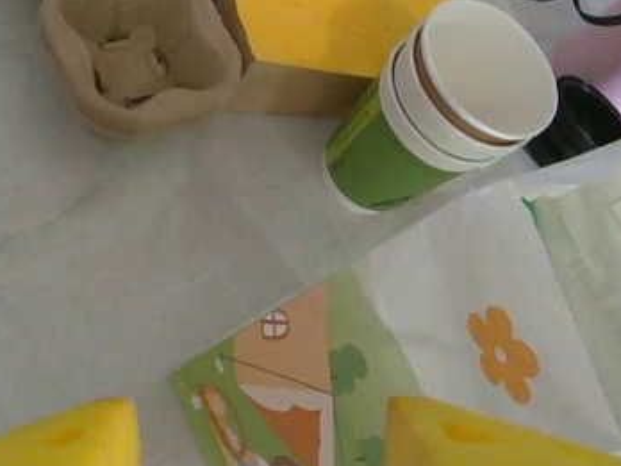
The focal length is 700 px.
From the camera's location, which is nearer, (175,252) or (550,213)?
(550,213)

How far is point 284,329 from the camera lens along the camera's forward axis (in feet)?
0.904

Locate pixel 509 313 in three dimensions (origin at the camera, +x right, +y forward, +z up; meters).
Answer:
(0.049, 0.179, -0.019)

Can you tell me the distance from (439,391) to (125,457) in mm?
144

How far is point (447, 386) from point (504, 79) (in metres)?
0.221

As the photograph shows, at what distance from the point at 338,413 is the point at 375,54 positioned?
0.302m

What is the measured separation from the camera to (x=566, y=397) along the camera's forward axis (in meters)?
0.169

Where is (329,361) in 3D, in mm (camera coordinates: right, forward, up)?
(6, 255, -45)

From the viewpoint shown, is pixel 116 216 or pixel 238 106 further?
pixel 238 106

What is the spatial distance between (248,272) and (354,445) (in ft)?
0.622

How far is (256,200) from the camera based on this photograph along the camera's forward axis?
1.479ft

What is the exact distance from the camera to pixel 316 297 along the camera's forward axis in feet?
0.831

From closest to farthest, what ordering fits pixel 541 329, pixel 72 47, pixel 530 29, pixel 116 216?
1. pixel 541 329
2. pixel 72 47
3. pixel 116 216
4. pixel 530 29

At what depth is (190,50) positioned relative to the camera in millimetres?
414

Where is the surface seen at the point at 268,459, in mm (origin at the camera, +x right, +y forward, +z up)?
(-19, 318, -99)

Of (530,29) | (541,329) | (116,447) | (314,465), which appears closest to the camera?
(116,447)

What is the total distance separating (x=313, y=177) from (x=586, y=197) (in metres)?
0.223

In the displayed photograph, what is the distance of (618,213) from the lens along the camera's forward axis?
10.89 inches

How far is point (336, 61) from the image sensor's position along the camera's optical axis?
0.464 m

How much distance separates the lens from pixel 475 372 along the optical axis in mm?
200

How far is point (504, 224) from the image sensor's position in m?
0.178

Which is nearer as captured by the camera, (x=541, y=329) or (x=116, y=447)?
(x=116, y=447)
